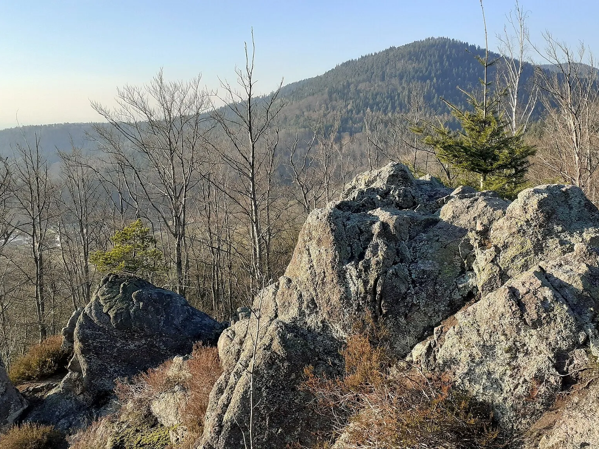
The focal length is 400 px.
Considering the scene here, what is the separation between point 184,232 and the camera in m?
23.9

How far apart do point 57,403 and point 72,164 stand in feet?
75.9

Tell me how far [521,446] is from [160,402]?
666 centimetres

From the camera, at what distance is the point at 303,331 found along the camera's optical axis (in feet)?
21.1

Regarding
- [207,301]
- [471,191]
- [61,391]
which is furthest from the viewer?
[207,301]

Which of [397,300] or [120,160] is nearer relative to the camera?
[397,300]

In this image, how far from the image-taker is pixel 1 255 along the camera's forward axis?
22.1 meters

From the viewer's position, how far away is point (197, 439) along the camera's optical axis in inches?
251

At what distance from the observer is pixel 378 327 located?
5926 millimetres

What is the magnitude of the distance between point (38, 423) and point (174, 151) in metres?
14.8

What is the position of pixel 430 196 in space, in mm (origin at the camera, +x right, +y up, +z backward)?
(2503, 533, -7605)

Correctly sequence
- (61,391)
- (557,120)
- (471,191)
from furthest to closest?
(557,120) > (61,391) > (471,191)

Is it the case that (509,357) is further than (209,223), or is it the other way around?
(209,223)

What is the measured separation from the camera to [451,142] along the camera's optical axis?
12637mm

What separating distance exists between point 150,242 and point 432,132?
41.3 feet

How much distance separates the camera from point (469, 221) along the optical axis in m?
6.20

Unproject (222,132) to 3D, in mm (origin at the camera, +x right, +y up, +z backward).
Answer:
(-7778, 9359, -41155)

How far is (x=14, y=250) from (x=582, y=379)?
41.1 metres

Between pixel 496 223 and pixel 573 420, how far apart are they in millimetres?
2669

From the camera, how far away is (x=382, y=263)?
6.00 meters

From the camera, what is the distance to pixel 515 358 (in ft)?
14.9

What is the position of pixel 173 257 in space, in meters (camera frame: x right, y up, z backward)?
(-9.32, -2.42, -30.28)

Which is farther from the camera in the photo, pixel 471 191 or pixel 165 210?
pixel 165 210
